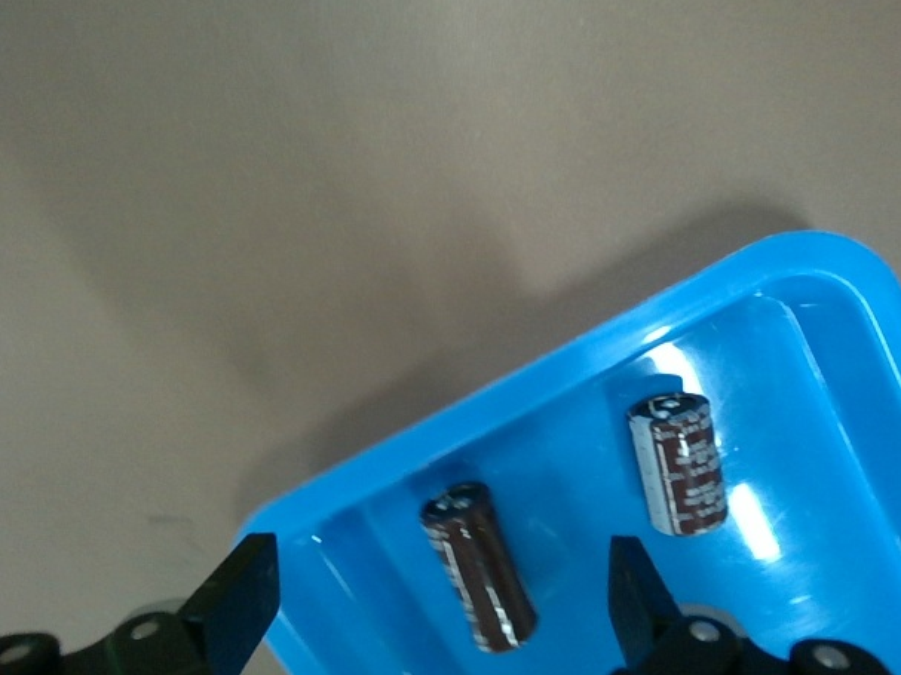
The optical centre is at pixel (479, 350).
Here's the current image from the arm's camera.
### State the position of the brown electrolytic capacitor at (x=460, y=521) relative to the fingertips of the gripper as x, y, z values in mm, with the camera axes being x right, y down, z forward.
3, 1, 48

